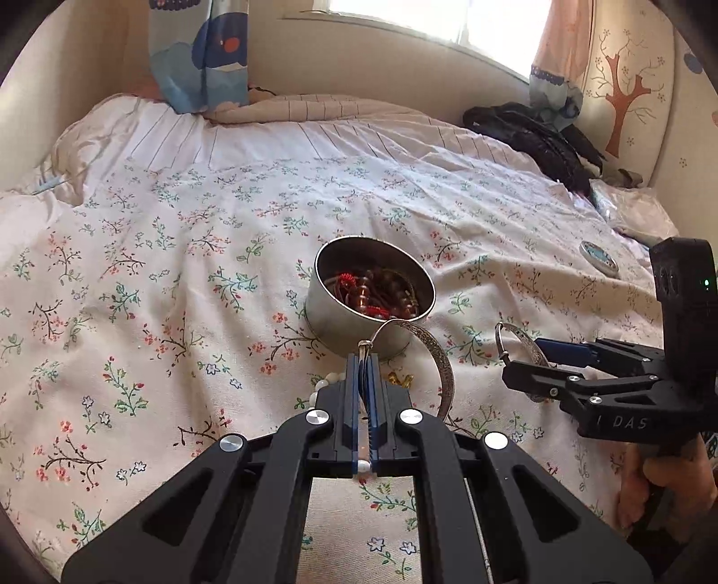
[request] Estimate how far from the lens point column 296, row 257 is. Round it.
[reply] 0.27 meters
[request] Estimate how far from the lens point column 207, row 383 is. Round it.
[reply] 0.15 meters
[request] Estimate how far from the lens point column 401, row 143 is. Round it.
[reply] 0.66 meters
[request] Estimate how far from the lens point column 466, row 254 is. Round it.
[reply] 0.30 meters
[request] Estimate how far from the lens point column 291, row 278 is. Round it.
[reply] 0.25 meters
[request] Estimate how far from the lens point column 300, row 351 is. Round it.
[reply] 0.19 meters
